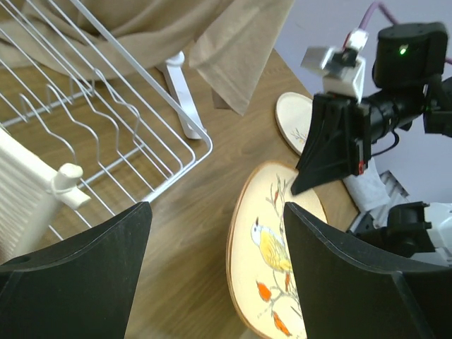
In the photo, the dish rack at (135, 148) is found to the left of the gripper.
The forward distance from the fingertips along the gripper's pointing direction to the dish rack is 8.5 in.
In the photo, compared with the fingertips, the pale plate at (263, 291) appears lower.
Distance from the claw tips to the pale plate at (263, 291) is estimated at 7.1 in.
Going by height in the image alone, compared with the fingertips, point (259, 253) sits lower.
